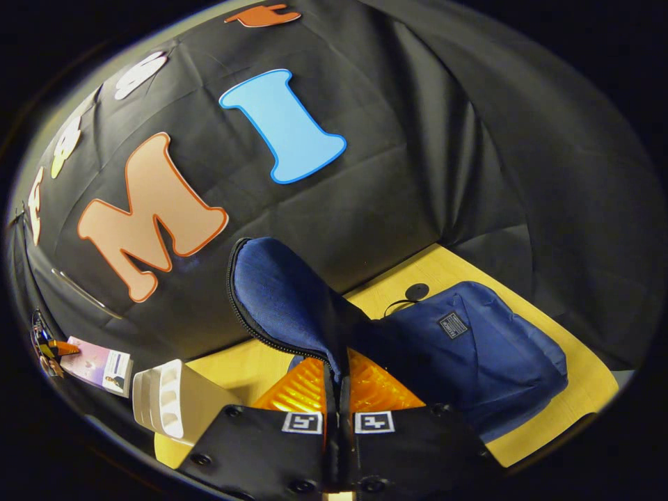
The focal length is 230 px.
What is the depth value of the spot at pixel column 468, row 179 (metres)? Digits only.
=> 0.434
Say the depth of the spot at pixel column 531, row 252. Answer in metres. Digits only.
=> 0.413
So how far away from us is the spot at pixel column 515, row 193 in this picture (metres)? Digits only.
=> 0.417
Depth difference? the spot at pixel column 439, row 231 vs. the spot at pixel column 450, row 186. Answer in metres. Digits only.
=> 0.069
